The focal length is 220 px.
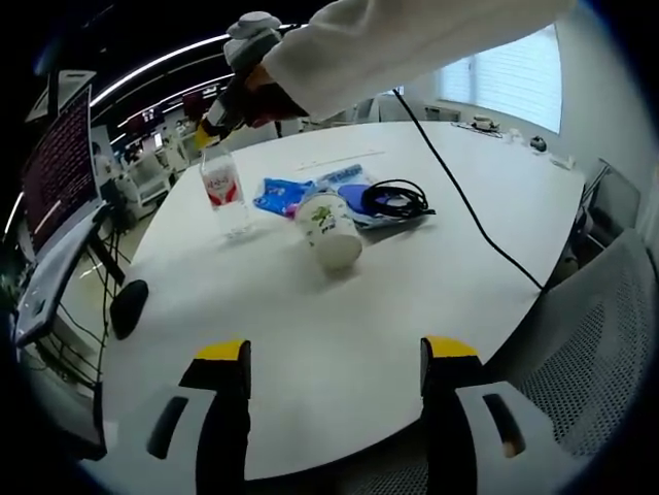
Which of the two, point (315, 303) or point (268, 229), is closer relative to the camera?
point (315, 303)

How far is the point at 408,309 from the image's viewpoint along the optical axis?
0.207 metres

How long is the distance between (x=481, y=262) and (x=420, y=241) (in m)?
0.092

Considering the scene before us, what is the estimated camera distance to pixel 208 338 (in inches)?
7.59

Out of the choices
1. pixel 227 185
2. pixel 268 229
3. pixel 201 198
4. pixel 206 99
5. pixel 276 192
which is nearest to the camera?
pixel 227 185

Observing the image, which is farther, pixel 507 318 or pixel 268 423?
pixel 507 318

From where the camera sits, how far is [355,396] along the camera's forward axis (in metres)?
0.146

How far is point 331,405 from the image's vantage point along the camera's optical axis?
14.0 centimetres

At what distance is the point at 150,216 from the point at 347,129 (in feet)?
10.162

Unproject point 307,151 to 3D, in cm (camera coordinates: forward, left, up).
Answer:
(71.5, 9.9, 33.4)

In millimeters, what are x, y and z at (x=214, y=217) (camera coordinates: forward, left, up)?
(405, 254, 60)

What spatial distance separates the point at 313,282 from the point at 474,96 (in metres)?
2.860

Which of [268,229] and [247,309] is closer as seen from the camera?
[247,309]

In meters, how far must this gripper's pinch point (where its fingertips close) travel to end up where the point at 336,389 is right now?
0.074

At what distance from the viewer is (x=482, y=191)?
40.2 cm

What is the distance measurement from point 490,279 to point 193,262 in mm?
430

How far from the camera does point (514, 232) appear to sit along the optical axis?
11.08 inches

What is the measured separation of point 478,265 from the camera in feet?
0.787

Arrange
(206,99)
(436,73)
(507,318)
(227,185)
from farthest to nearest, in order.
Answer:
(206,99), (436,73), (227,185), (507,318)

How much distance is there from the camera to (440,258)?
25.9 centimetres

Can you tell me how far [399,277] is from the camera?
243mm

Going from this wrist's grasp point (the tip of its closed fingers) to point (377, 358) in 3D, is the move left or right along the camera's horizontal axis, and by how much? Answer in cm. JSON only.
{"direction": "right", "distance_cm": 3.9}

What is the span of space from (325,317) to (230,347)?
0.127m

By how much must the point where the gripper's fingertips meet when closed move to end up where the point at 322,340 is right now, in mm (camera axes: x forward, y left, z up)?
(66, 9, -38)

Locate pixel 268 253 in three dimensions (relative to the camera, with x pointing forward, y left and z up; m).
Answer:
(0.298, 0.095, -0.010)

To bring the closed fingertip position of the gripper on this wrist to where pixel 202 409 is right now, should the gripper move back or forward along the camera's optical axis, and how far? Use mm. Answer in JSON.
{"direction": "back", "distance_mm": 77}

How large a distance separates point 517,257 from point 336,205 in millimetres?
278
